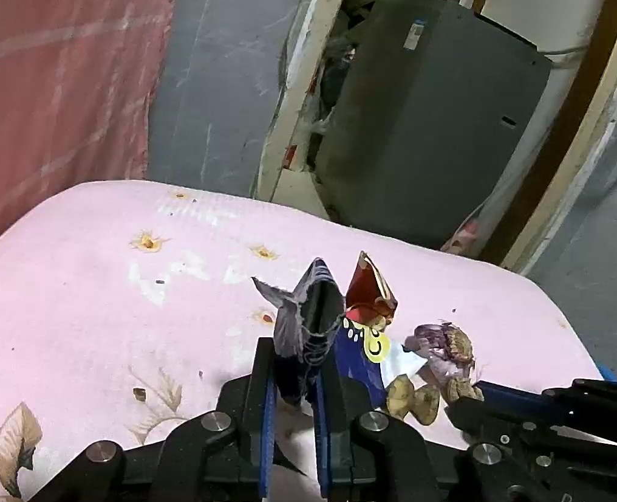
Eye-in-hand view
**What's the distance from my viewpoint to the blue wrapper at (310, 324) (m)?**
Looks like 0.09 m.

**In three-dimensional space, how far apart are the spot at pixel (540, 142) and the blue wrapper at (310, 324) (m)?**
Estimated: 1.28 m.

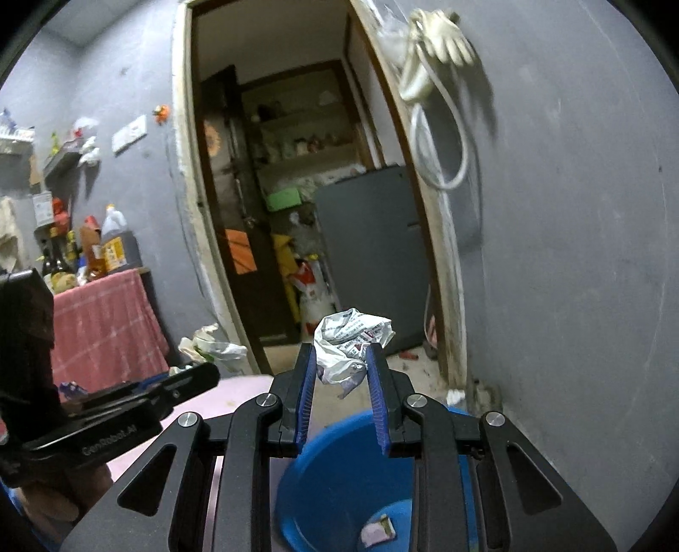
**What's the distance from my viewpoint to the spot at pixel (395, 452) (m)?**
Looks like 0.06 m.

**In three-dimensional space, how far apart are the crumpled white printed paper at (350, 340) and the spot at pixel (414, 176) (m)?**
Estimated: 0.78 m.

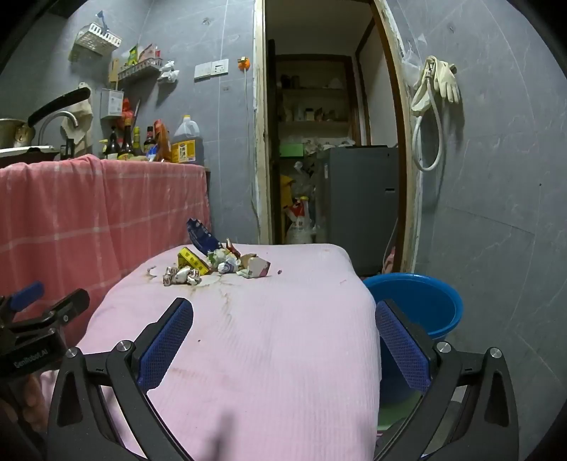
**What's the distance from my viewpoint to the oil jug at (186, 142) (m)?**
Looks like 0.80 m.

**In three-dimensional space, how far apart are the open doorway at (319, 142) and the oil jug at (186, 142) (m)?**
Estimated: 1.60 m.

